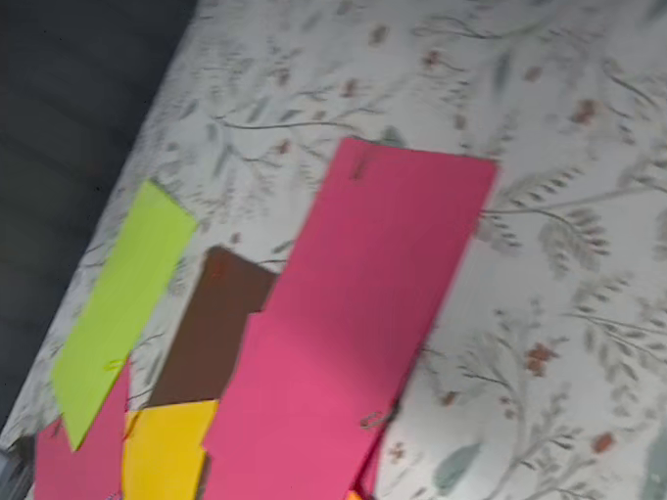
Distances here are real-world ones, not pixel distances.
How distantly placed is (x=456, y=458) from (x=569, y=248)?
3.98 inches

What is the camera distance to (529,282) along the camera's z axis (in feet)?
0.94

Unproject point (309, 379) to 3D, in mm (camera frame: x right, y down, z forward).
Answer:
(-11, 70, 386)

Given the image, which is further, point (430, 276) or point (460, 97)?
point (460, 97)

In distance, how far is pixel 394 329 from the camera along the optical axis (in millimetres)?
346

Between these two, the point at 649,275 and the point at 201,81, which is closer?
the point at 649,275

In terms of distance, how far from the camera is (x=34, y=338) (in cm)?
84.7

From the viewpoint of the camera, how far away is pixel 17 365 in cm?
84.4

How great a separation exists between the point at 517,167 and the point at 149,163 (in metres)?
0.51

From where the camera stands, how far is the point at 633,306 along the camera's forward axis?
24.1cm

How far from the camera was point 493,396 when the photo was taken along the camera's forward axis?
11.04 inches

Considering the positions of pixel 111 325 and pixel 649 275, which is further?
pixel 111 325

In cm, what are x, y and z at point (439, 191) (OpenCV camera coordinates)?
(6.0, -3.0, 36.2)

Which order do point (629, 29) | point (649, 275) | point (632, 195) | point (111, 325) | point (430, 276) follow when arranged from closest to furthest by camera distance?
1. point (649, 275)
2. point (632, 195)
3. point (629, 29)
4. point (430, 276)
5. point (111, 325)

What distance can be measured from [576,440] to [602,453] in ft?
0.04

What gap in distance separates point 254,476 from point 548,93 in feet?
0.84

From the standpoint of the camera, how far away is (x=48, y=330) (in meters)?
0.79

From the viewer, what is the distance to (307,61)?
55.1 cm

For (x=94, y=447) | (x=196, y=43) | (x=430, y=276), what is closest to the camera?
(x=430, y=276)

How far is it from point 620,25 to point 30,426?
65.6 centimetres

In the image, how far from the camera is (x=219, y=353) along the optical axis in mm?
483

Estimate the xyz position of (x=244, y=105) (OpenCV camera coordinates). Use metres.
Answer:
(-0.069, -0.115, 0.612)

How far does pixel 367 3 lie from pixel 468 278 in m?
0.27
